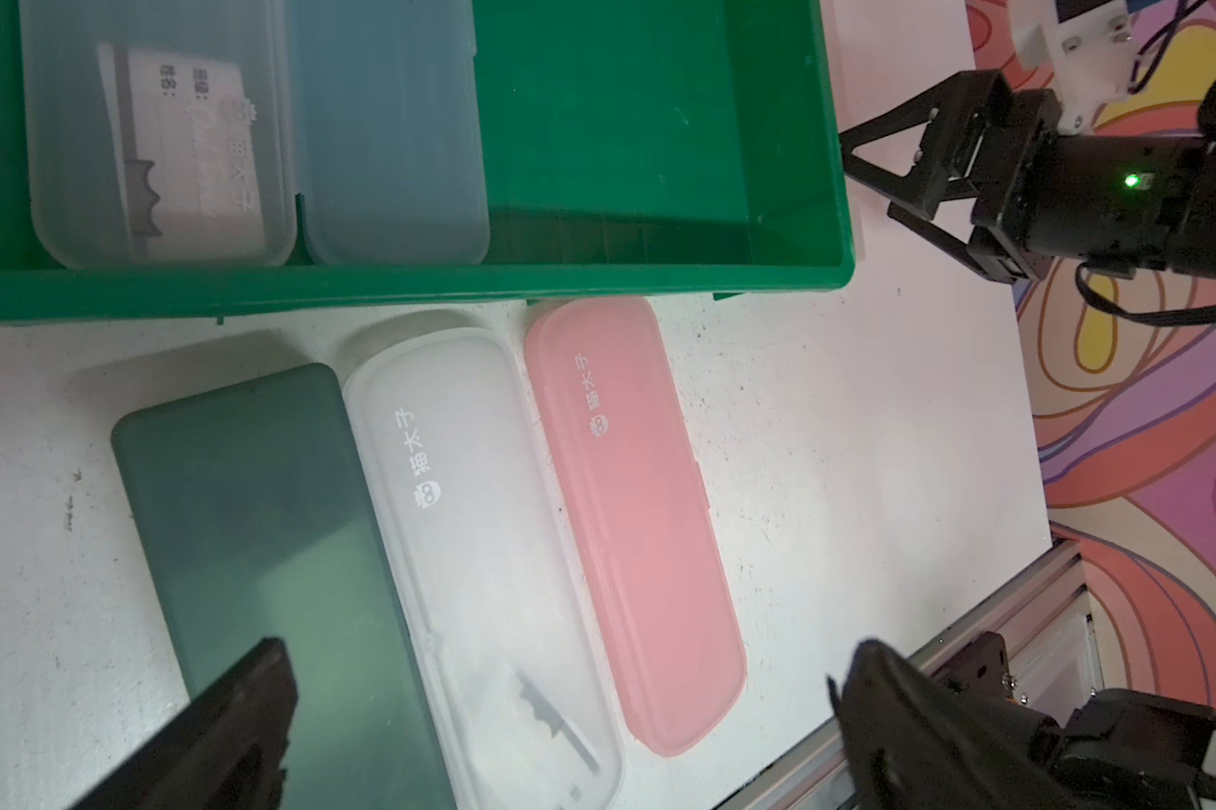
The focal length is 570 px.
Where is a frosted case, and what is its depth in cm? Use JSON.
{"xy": [447, 441], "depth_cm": 23.5}
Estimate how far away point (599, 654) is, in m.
0.278
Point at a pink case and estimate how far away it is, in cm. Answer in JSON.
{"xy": [594, 349], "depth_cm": 27.7}
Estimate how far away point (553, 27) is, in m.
0.298
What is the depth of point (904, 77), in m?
0.496
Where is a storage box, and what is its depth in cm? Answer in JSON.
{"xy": [657, 118], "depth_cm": 33.1}
